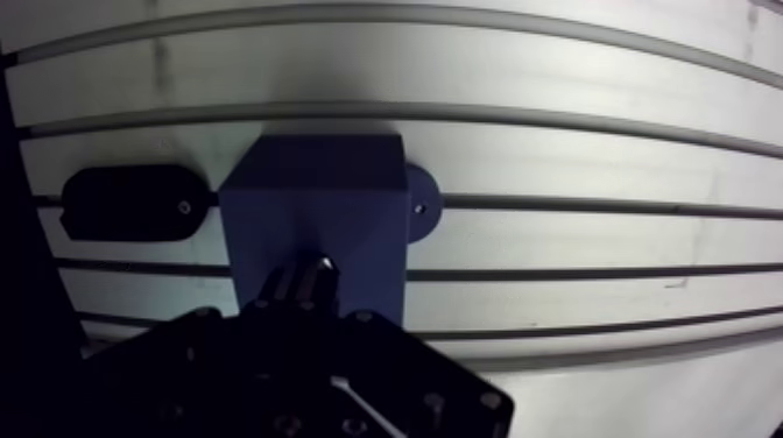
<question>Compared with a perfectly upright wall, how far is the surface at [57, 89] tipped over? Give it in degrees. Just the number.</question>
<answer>90</answer>
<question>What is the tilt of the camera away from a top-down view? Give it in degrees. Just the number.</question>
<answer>28</answer>
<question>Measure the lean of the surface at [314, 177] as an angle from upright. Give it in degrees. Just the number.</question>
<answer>1</answer>
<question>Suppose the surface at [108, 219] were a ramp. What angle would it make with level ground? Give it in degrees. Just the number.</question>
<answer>10</answer>
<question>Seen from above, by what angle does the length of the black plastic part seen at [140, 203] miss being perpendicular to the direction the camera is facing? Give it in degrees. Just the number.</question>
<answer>2</answer>
